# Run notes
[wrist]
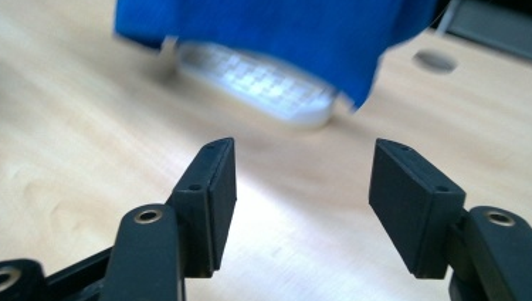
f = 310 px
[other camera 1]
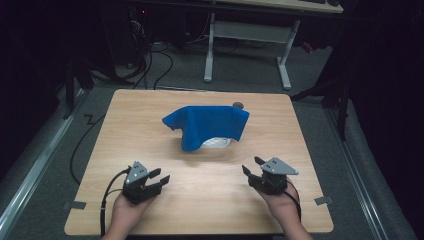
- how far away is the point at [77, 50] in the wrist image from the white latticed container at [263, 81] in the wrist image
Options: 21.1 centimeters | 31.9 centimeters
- 21.1 centimeters
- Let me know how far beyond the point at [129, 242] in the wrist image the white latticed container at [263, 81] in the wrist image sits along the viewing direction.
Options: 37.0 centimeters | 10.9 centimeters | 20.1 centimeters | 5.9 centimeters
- 20.1 centimeters
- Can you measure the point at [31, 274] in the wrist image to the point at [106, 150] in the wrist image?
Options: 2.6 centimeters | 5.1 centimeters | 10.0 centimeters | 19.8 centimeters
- 19.8 centimeters
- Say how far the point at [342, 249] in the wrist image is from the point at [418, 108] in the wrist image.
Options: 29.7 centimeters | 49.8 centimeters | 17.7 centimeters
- 17.7 centimeters
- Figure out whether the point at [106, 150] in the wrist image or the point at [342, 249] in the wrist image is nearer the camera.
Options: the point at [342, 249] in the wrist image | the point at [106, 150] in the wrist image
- the point at [342, 249] in the wrist image
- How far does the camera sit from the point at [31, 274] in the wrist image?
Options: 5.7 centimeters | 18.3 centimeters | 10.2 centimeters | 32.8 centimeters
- 5.7 centimeters
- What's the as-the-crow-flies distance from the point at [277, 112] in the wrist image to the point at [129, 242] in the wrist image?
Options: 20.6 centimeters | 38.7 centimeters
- 20.6 centimeters
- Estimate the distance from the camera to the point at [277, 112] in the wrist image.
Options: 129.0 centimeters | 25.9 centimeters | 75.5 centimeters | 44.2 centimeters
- 25.9 centimeters
